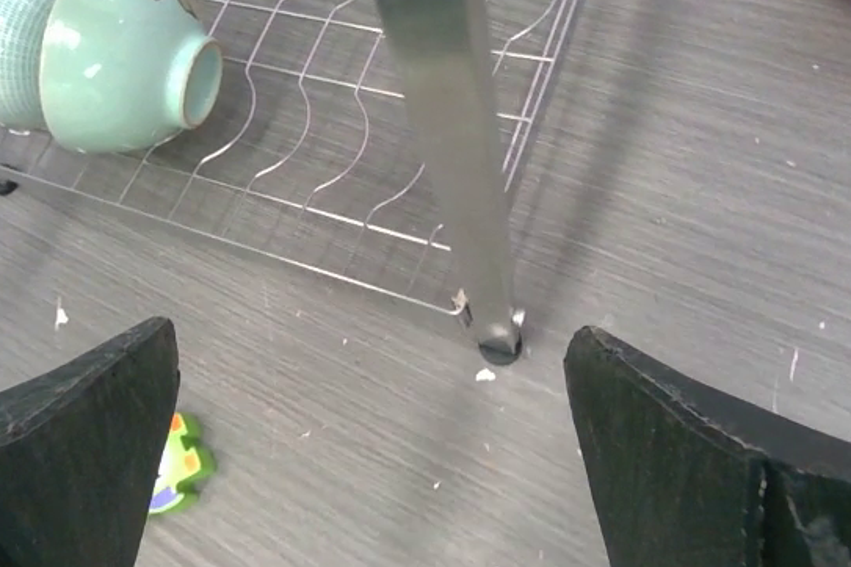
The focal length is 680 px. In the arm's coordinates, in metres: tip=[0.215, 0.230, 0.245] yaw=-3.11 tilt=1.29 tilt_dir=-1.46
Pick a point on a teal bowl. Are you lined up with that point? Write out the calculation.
Teal bowl: pixel (130, 54)
Going straight down, the gripper lands at: (489, 460)
Error right in the picture ≈ -0.155 m
Error up in the picture ≈ 0.190 m
Picture right, in the arm's axes = (cos(yaw), sin(yaw)) = (cos(-3.11), sin(-3.11)) = (-1.000, -0.032)
Picture up, in the arm's axes = (-sin(yaw), cos(yaw)) = (0.032, -1.000)
Move = error right × picture right + error up × picture up = -0.155 × (-1.000, -0.032) + 0.190 × (0.032, -1.000) = (0.161, -0.185) m
New position = tip + move = (0.215, 0.230) + (0.161, -0.185) = (0.376, 0.045) m
Distance to move = √(0.161² + (-0.185)²) = 0.245 m
Lined up (within 0.02 m)? 0.245 ≥ 0.02, so no
